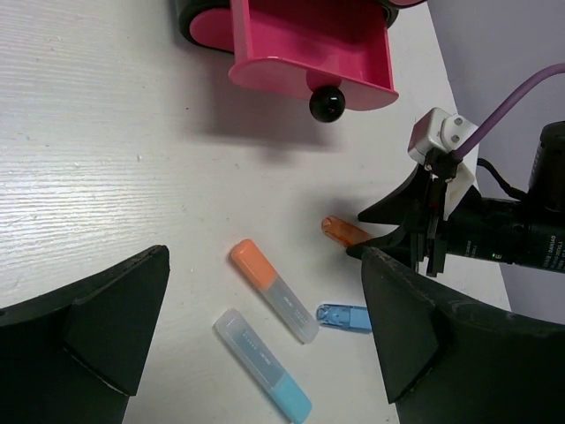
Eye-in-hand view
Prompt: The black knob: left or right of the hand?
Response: right

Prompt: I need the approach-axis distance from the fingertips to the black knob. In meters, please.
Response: ~0.171m

